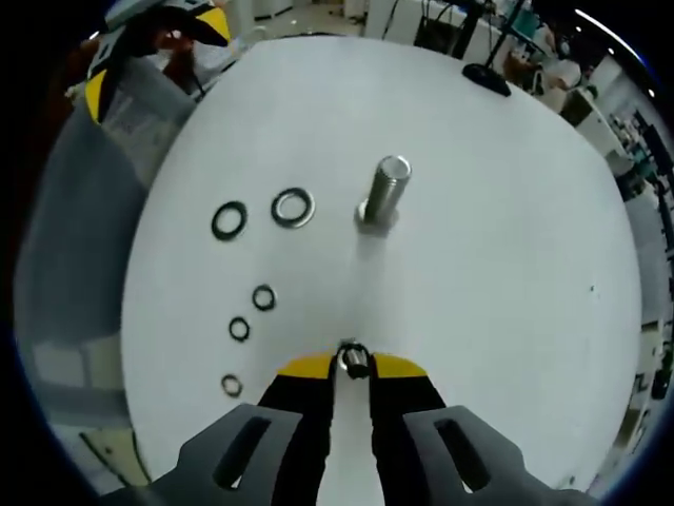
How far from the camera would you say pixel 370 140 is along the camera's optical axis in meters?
0.195

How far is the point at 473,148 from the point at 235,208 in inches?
10.13

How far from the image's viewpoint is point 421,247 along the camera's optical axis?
6.62 inches

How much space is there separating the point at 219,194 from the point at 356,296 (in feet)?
0.490

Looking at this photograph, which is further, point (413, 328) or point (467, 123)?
point (467, 123)

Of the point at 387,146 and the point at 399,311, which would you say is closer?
the point at 399,311

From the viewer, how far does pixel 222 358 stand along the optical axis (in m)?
0.139

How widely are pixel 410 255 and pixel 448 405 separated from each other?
0.416ft

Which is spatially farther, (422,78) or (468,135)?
(422,78)

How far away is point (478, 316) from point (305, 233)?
155mm

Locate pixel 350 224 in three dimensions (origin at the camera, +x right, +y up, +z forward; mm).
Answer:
(4, 25, 171)

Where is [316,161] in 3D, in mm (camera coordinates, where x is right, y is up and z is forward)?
(-25, 85, 186)

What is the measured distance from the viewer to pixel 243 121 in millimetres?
201

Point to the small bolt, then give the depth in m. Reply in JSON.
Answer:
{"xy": [355, 362], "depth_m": 0.121}

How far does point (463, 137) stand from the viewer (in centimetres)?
20.8

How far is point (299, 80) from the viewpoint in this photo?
22.6 cm

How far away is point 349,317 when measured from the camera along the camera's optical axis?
0.499ft

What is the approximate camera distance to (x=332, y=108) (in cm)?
20.8
